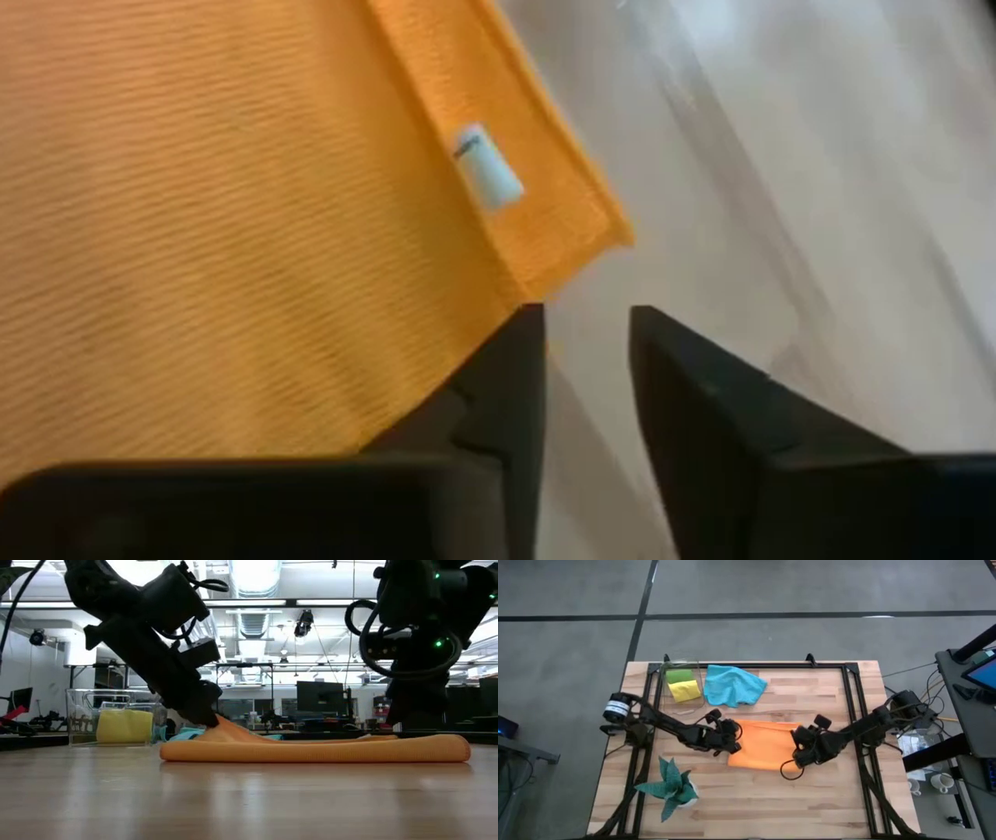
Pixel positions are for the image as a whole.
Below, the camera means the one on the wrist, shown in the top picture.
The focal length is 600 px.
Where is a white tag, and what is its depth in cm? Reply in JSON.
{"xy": [490, 170], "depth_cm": 13.5}
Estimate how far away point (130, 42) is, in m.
0.115
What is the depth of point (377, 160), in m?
0.135
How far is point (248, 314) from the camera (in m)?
0.117
